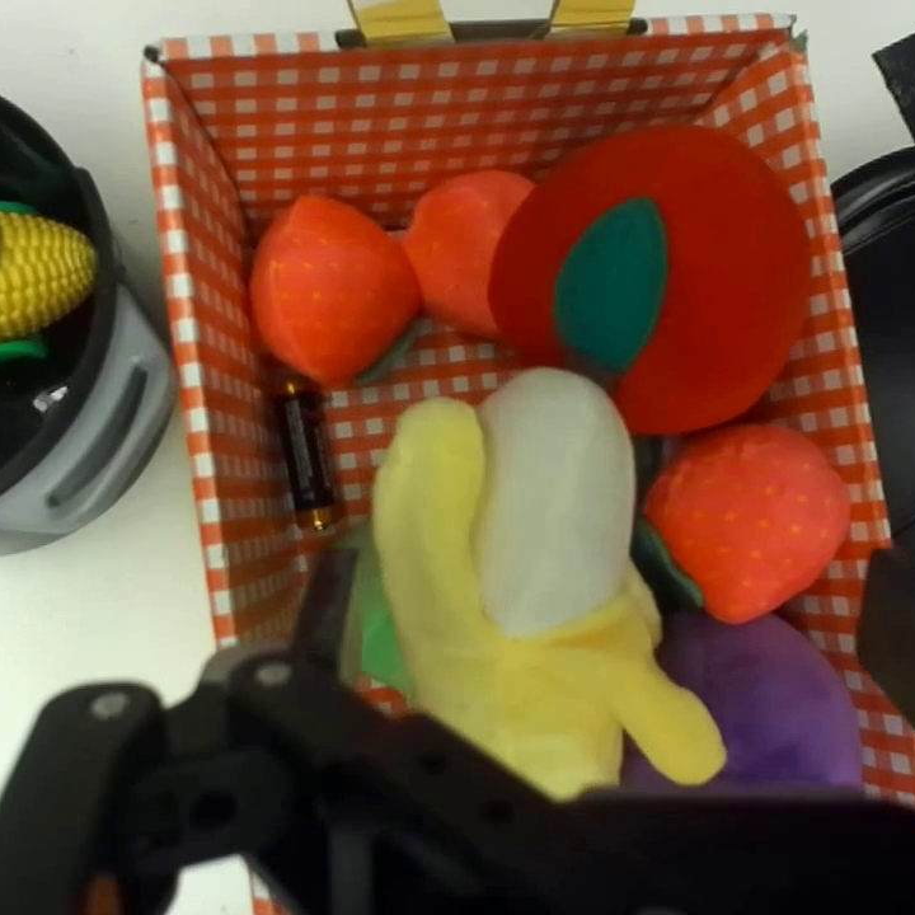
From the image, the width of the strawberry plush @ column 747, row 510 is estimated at five centimetres.
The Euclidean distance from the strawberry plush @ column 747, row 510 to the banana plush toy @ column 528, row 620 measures seven centimetres.
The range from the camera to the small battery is thirty centimetres.
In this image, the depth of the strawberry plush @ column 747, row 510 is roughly twenty-three centimetres.
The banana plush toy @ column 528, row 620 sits twenty centimetres from the camera.
